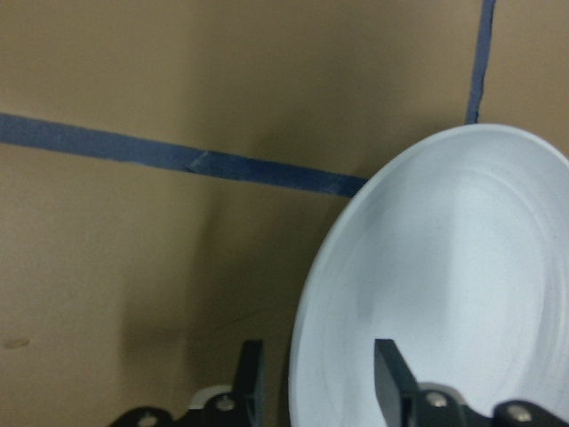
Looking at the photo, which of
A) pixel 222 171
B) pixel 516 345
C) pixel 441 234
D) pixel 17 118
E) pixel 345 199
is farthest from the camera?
pixel 516 345

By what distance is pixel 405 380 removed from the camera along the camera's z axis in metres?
0.125

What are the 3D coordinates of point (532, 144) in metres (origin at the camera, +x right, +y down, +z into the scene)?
(0.119, -0.034, 0.199)

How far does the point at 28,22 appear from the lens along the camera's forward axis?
0.447 feet

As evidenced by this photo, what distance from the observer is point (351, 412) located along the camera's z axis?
193mm

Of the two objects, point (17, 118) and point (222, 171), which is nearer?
point (17, 118)

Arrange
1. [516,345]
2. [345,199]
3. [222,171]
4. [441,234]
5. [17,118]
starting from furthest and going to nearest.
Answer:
[516,345], [441,234], [345,199], [222,171], [17,118]

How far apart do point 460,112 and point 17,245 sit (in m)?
0.205

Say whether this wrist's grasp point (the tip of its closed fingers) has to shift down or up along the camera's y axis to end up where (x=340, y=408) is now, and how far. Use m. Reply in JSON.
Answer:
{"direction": "down", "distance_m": 0.032}

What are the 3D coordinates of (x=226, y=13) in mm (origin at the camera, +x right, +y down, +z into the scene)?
(-24, -79, 162)

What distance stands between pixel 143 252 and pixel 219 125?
0.057 m

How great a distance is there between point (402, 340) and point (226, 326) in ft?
0.294

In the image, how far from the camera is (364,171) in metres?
0.192

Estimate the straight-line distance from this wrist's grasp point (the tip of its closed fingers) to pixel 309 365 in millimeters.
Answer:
18

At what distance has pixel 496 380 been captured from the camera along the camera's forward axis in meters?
0.233

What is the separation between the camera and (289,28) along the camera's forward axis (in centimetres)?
17.3

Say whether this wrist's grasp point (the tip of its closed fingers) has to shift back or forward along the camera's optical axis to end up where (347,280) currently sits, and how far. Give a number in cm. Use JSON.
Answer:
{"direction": "forward", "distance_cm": 2.7}

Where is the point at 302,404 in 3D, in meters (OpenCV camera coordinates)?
(0.007, 0.078, 0.171)

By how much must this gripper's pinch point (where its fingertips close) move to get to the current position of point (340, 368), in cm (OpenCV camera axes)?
(1.2, 1.3, 2.9)

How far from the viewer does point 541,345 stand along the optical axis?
0.804 feet

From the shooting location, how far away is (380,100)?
193 mm

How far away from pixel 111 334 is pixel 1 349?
0.035 metres

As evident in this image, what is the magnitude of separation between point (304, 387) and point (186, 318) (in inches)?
2.26

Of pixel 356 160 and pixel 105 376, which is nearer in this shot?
pixel 105 376

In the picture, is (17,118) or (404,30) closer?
(17,118)

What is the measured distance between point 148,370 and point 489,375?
0.604ft

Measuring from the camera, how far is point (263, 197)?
17.3cm
